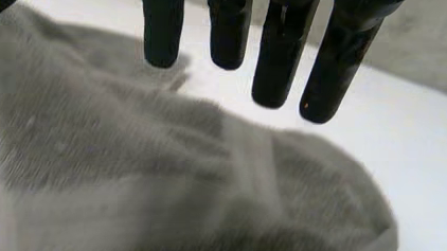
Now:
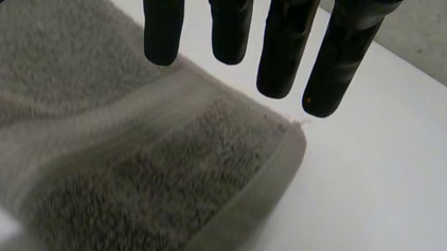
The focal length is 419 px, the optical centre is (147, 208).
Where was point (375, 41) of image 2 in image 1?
out of view
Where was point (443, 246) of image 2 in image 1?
out of view
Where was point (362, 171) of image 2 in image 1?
out of view
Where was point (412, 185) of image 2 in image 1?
out of view
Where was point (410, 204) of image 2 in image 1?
out of view
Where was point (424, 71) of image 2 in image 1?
out of view
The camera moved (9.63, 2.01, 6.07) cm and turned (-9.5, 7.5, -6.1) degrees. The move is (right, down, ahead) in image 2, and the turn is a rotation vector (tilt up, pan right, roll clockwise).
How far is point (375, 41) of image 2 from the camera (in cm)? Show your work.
In image 1: out of view, so can't triangulate
Depth by eye ≈ 57.5 cm
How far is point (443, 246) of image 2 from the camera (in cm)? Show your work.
In image 1: out of view, so can't triangulate
Depth by eye ≈ 35.1 cm
